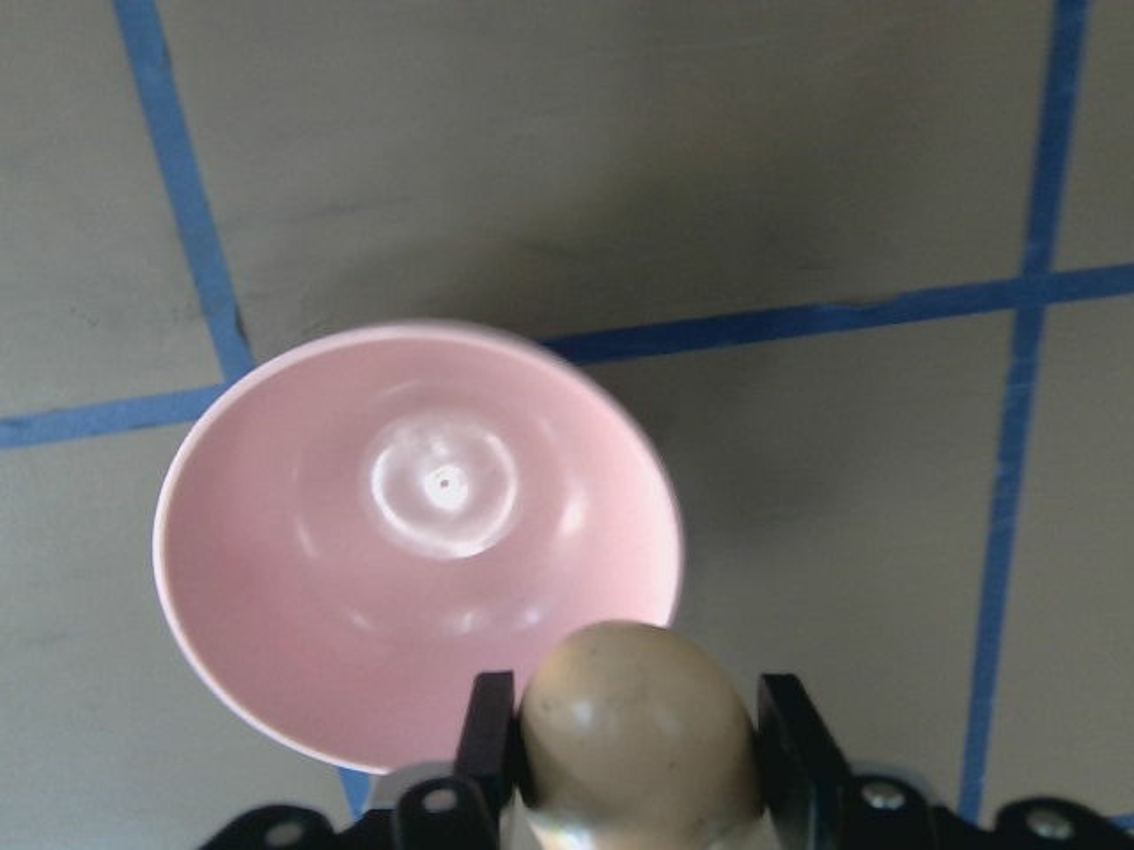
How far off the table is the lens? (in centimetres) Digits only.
21.2

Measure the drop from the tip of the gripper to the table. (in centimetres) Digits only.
9.4

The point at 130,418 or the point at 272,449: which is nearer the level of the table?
point at 130,418

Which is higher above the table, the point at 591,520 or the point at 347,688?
point at 347,688

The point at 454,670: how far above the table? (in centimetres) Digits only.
3.0

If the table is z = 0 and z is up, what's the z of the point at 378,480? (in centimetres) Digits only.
1.5

